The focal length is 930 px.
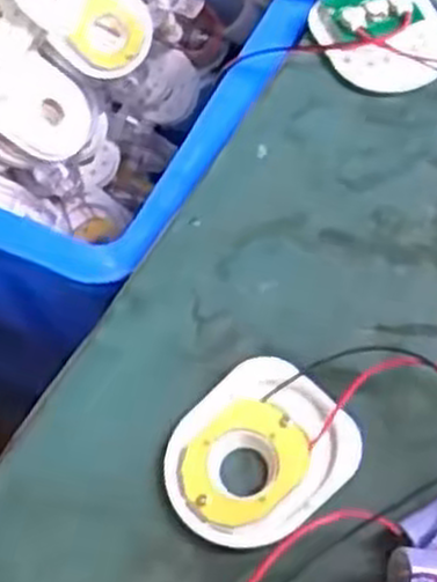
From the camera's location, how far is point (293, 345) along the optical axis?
1.029 feet

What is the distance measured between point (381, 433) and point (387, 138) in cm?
12.0

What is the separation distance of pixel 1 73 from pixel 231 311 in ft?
0.631

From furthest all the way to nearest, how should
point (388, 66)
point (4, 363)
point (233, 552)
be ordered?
point (4, 363) → point (388, 66) → point (233, 552)

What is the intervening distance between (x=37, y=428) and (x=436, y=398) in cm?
13.0

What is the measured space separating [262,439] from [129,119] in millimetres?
344

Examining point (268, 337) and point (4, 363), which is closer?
point (268, 337)

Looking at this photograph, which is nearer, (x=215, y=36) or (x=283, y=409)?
(x=283, y=409)

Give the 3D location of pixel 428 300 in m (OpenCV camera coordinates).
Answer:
(0.071, 0.003, 0.316)

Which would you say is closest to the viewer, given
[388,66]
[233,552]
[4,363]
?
[233,552]

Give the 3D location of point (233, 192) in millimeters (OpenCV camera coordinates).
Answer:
(6, -38, 350)

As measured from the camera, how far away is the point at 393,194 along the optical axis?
34.0 cm

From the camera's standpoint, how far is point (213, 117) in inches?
14.93

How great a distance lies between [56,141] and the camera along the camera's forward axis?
47.2 cm

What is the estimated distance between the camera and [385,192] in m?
0.341

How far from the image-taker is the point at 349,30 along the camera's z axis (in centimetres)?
36.9

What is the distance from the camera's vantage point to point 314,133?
36.1 cm

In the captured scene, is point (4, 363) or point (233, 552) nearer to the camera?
point (233, 552)

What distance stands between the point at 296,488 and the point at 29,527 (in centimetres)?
8.3

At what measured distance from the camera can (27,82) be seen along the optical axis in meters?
0.461

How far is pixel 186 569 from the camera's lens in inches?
11.10

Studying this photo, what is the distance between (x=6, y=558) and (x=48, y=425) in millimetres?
43

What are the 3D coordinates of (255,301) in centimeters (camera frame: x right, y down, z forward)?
(1.3, 0.3, 32.6)
